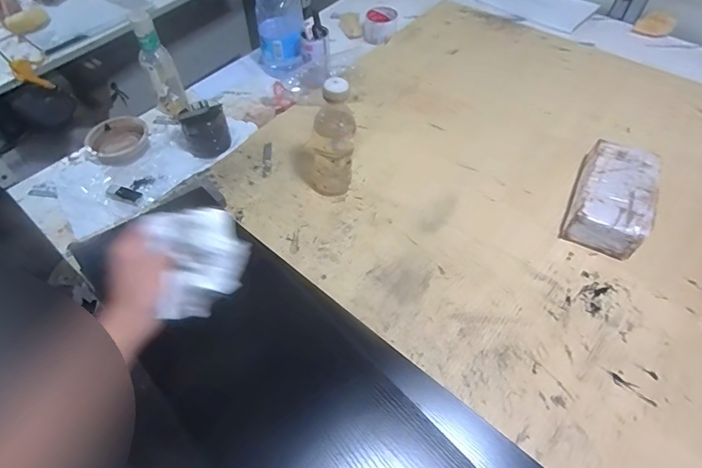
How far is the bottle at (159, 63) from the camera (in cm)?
88.2
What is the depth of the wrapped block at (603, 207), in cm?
70.1
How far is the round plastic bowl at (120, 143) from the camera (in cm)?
87.1
